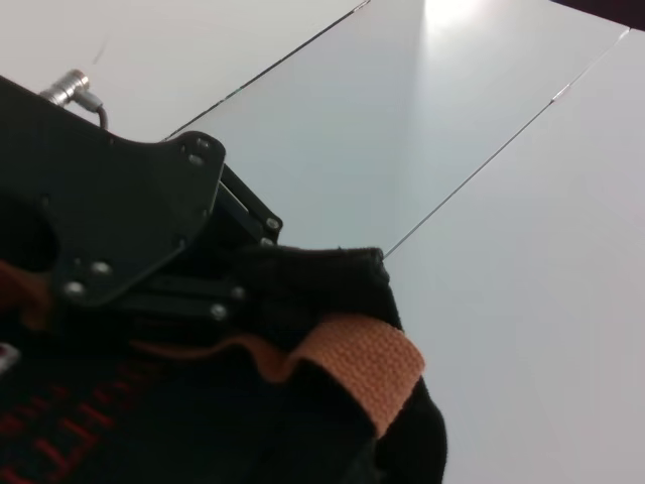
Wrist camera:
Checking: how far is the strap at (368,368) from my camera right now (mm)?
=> 151 millimeters
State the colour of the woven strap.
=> Orange
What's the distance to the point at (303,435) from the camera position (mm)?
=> 149 millimeters
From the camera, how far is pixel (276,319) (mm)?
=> 167 millimeters
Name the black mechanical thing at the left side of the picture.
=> A robot gripper
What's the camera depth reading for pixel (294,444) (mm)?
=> 148 millimeters
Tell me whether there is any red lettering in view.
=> Yes, there is.
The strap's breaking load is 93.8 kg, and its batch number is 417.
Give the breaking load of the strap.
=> 93.8 kg
